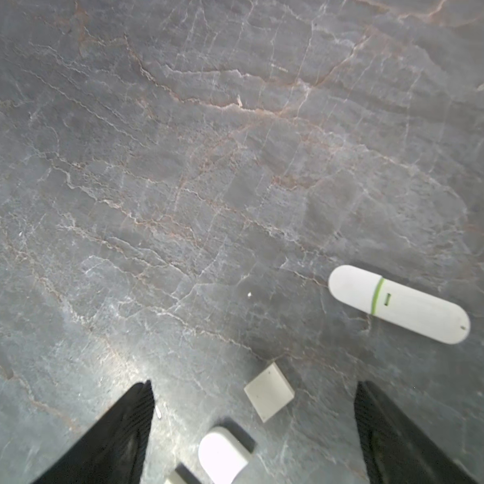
<question>Is the gripper's horizontal pixel coordinate smaller or larger than the white usb drive seen at (398, 303)'s, when x is measured from the left edge of the camera image?</question>
<answer>smaller</answer>
<question>To slide the white usb drive seen at (398, 303) away from the centre of the photo, which side of it should you push on, left or right?</question>
<answer>left</answer>
